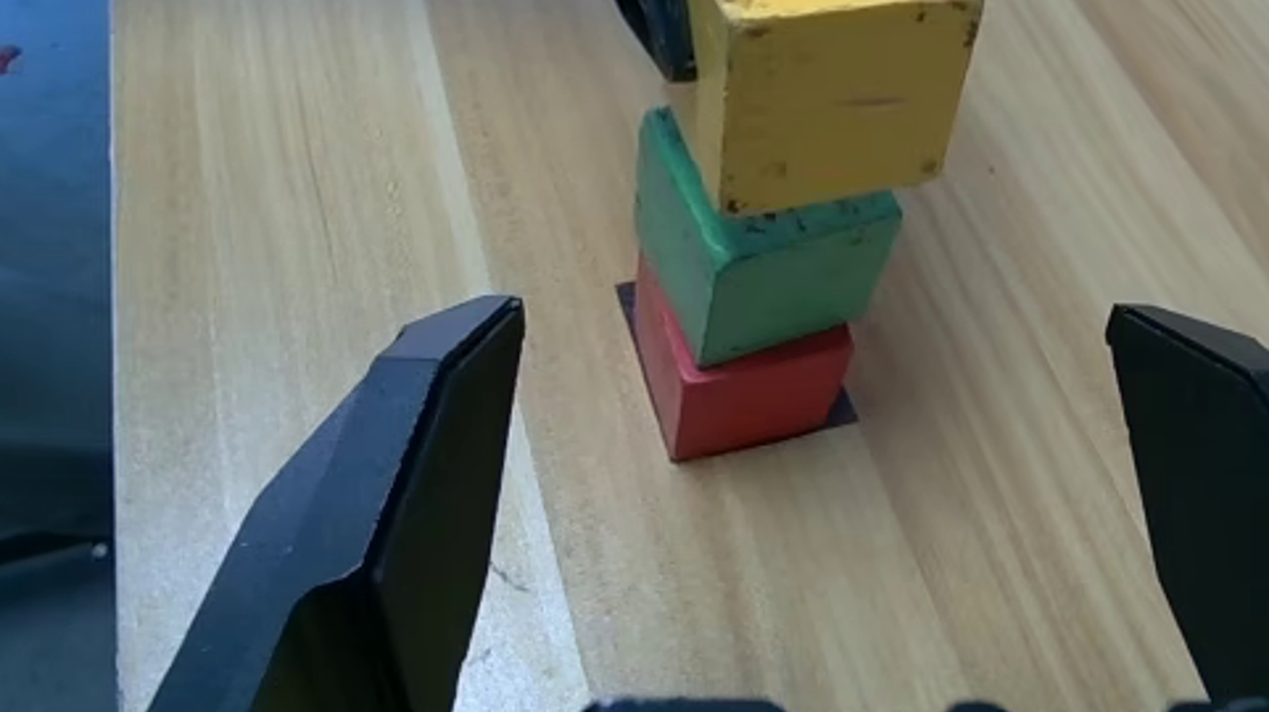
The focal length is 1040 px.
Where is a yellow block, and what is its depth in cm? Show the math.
Pixel: (829, 40)
Edges: (696, 53), (977, 27)
Apparent span = sqrt((977 - 696)**2 + (53 - 27)**2) = 282 px
Physical span ~ 4.3 cm
Distance from the camera = focal length * physical span / apparent span = 1040 * 4.3 / 282 = 15.9 cm
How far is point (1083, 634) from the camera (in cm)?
24.0
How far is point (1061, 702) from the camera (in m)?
0.230
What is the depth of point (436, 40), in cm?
32.3
